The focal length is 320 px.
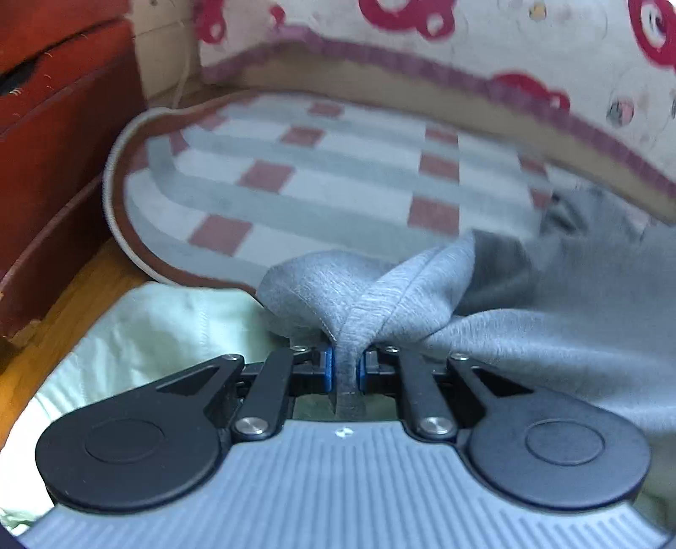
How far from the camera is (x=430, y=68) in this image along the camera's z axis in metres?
0.524

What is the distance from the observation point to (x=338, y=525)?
0.129 ft

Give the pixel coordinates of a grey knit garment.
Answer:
(528, 321)

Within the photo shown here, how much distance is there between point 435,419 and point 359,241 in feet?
0.984

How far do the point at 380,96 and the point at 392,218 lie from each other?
0.376 m

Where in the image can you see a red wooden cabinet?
(55, 139)

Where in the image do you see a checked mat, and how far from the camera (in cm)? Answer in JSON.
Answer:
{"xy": [321, 182], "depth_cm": 42.0}

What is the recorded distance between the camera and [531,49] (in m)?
0.417

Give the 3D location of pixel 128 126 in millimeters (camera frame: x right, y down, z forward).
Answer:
(-283, -189, 315)

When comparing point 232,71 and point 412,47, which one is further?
point 232,71

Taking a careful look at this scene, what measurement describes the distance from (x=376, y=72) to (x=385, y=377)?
64.8cm

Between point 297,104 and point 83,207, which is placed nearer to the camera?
point 83,207

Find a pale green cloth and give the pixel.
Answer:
[161,330]

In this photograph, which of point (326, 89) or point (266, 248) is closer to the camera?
point (266, 248)

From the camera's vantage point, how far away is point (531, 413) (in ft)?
0.203

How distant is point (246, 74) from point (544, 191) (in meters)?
0.701

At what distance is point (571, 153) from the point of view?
538mm

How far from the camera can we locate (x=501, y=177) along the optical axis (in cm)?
47.8

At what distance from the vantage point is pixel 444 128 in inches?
22.90

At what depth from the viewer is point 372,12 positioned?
1.531 feet

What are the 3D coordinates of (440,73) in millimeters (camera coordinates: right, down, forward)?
(194, -392, 525)
